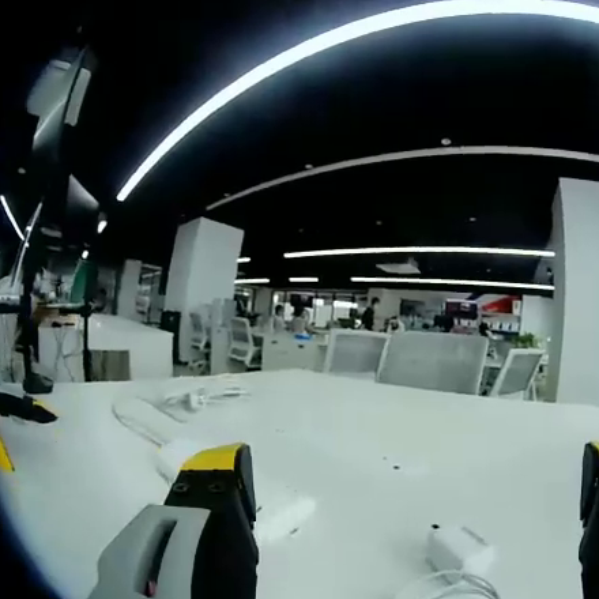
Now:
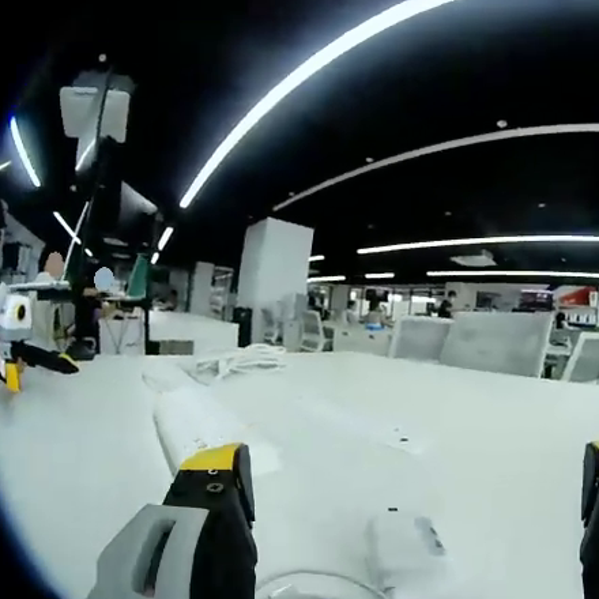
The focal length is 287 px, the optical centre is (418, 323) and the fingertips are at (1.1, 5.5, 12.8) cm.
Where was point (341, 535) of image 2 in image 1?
[396, 550]
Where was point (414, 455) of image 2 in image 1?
[413, 478]
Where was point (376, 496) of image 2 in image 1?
[404, 515]
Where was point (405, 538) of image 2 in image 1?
[463, 540]
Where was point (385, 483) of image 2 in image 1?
[405, 505]
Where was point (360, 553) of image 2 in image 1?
[420, 558]
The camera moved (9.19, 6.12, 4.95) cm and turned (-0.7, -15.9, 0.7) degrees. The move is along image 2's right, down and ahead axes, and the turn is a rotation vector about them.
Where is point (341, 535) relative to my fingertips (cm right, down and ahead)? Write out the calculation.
Same point in image 1: (396, 550)
Lens distortion: too large to triangulate
Depth by eye ≈ 14.8 cm
Right of the camera ≈ -5.1 cm
Down from the camera ≈ 14.2 cm
Offset = (right, down, depth) - fingertips = (-5.1, 14.2, 14.8) - (1.1, 5.5, 12.8) = (-6.2, 8.7, 2.0) cm
Is that point where the fingertips would close? no
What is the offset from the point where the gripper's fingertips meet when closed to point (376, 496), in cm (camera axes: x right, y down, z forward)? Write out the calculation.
Same point in image 1: (404, 515)
Lens distortion: large, but it has little effect on this depth
With the camera's turn undone = (404, 515) rotated by (0.7, 15.9, -0.7) degrees = (487, 515)
Shift in x = 487 - 376 = 111 px
Pixels from centre = 487 - 418 = 69 px
Depth = (focal length × move right - pixels from centre × move ahead) / shift = (287 × 9.19 - 69 × 4.95) / 111 = (2637.53 - 341.55) / 111 = 2295.98 / 111 = 20.7 cm
Right of the camera ≈ -3.5 cm
Down from the camera ≈ 14.5 cm
Offset = (right, down, depth) - fingertips = (-3.5, 14.5, 20.7) - (1.1, 5.5, 12.8) = (-4.6, 9.0, 7.9) cm
Is that point where the fingertips would close? no
